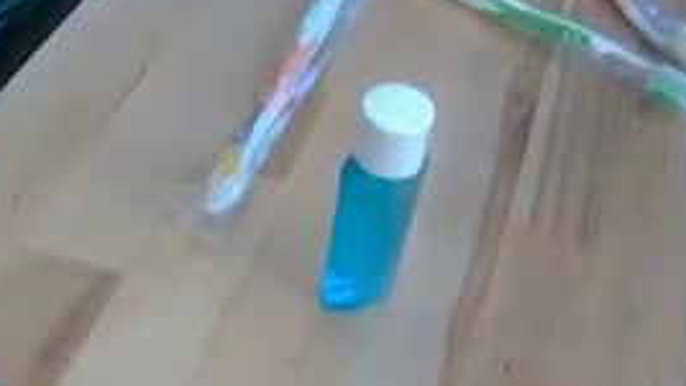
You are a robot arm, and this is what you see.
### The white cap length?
approximately 2.9 centimetres

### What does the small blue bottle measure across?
approximately 2.5 centimetres

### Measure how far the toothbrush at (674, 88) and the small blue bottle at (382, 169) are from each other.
approximately 22.5 centimetres

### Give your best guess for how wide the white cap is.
approximately 2.0 centimetres

